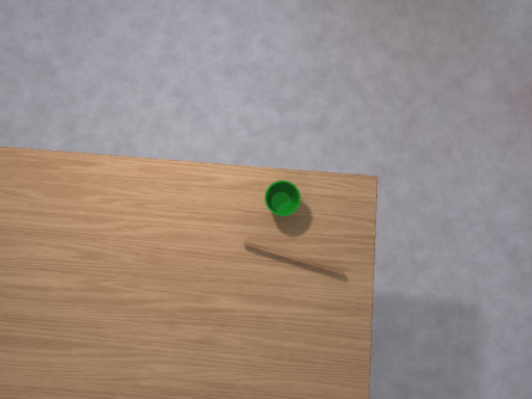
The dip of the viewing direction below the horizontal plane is 81 degrees.
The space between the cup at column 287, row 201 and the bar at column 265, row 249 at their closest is 7.7 centimetres.
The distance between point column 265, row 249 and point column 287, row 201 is 12.6 centimetres.
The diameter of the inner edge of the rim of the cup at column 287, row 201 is 7.1 centimetres.
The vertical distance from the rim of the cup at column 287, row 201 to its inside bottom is 5.6 centimetres.
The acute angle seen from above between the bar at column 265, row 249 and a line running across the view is 17 degrees.
